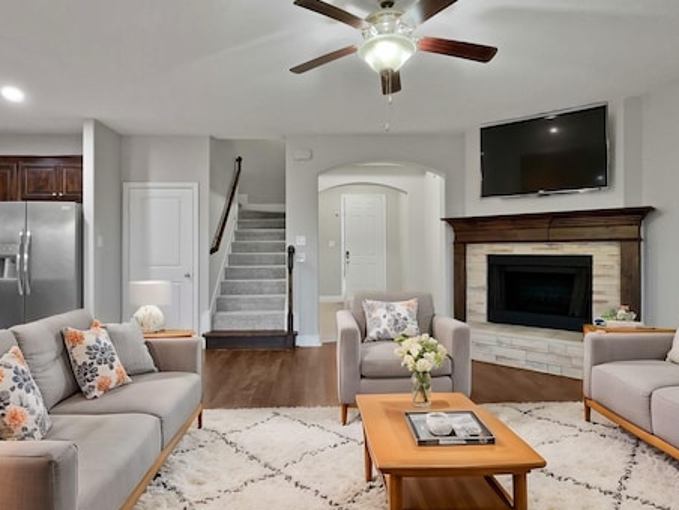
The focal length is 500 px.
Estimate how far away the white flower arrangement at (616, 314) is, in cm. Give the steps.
Edge pixels: (595, 317), (637, 319)
Physical span ≈ 35.2 cm
Span in the image = sqrt((637 - 595)^2 + (319 - 317)^2) = 42 px
Depth = focal length * physical span / span in the image = 500 * 35.2 / 42 = 419.0 cm
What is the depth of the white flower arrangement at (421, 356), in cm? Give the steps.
Edge pixels: (395, 353), (447, 353)
Physical span ≈ 27.5 cm
Span in the image = 447 - 395 = 52 px
Depth = focal length * physical span / span in the image = 500 * 27.5 / 52 = 264.4 cm
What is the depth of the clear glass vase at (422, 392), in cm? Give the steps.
Edge pixels: (422, 371), (421, 407)
Physical span ≈ 19.5 cm
Span in the image = sqrt((422 - 421)^2 + (407 - 371)^2) = 36 px
Depth = focal length * physical span / span in the image = 500 * 19.5 / 36 = 270.8 cm
